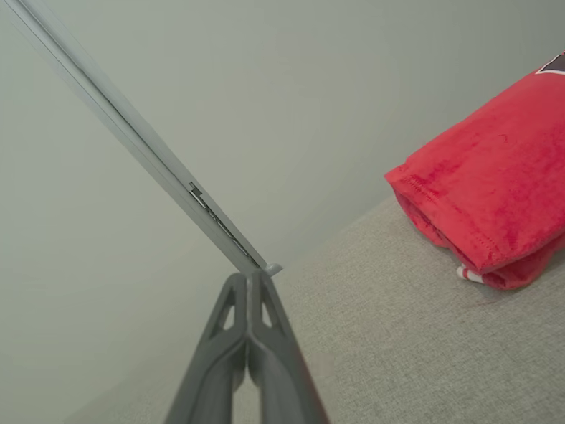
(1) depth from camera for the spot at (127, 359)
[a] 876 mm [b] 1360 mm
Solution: [a]
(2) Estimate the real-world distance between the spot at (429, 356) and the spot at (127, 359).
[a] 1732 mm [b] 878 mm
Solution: [b]
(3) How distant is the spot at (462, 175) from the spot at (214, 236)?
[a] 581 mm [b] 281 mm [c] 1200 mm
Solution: [a]
